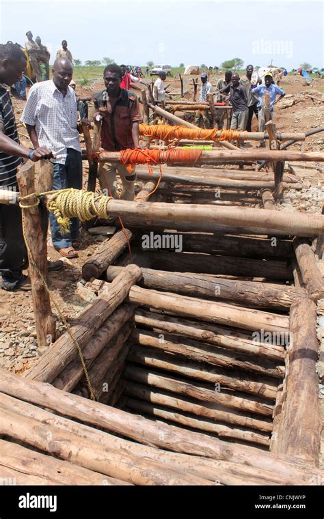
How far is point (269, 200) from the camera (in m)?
6.602
